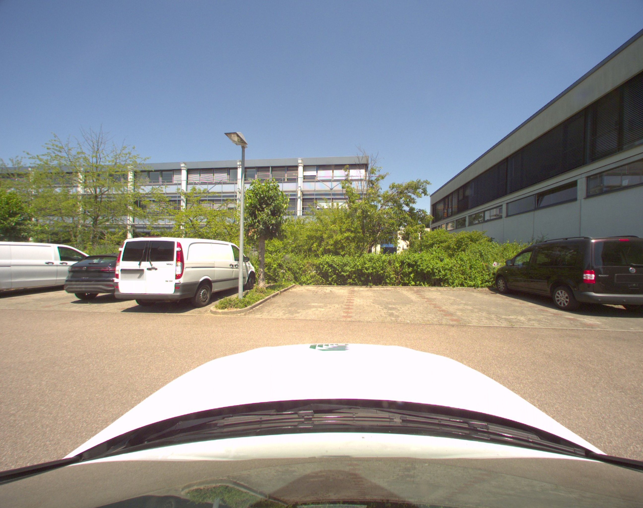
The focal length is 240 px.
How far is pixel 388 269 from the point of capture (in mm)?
10329

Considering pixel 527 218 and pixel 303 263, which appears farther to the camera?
pixel 527 218

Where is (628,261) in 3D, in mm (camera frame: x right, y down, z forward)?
(7310, 215, 5816)

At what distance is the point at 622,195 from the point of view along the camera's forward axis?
928 cm

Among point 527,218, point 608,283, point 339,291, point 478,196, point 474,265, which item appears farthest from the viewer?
point 478,196

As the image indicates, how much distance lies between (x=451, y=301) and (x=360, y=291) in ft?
10.6

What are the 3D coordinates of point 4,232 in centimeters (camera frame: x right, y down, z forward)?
(-1273, -80, 952)

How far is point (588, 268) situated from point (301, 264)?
9.12 m

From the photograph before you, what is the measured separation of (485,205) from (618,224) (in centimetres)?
1031

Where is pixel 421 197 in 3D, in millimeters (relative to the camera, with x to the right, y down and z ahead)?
(5011, -2865, 12645)

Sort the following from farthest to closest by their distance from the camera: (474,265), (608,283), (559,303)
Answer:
(474,265) → (559,303) → (608,283)

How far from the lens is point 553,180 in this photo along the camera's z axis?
12.6 meters

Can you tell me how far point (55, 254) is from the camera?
9.33 metres

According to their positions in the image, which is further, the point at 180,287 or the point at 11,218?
the point at 11,218

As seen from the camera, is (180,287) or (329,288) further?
(329,288)

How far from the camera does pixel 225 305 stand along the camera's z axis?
5981mm

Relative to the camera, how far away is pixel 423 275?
1057cm

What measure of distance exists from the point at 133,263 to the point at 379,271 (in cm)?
823

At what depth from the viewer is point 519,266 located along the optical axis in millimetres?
7951

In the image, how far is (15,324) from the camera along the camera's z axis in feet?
16.8

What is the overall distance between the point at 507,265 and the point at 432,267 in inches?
97.7

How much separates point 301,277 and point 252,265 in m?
2.26

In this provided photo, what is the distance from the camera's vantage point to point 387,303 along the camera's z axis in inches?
272
